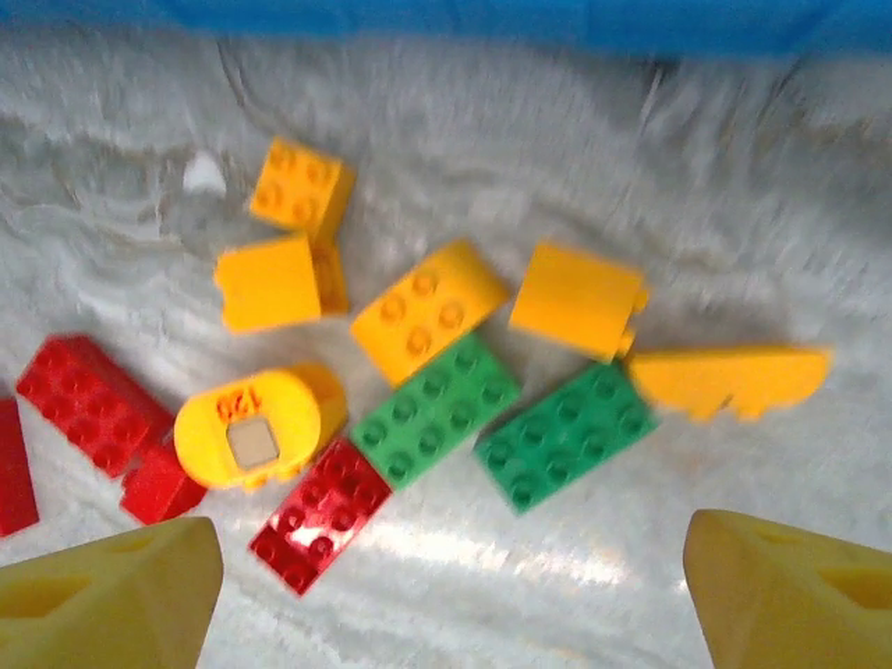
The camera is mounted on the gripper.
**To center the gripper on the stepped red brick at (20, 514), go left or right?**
left

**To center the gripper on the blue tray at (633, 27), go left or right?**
right

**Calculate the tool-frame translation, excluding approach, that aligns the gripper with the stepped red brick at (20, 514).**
left: 205 millimeters; down: 116 millimeters

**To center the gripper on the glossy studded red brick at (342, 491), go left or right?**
left

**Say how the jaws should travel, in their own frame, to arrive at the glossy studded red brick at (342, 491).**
left: 43 millimeters; down: 78 millimeters; forward: 102 millimeters

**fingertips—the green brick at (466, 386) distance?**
117 millimeters

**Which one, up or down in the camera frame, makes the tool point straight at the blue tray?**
up

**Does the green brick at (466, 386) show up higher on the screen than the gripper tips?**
yes

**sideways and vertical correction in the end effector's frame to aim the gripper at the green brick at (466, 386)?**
right: 6 millimeters; down: 35 millimeters

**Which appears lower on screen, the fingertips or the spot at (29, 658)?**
the spot at (29, 658)

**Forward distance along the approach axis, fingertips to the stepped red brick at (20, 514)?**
128 millimeters

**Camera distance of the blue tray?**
183 millimeters

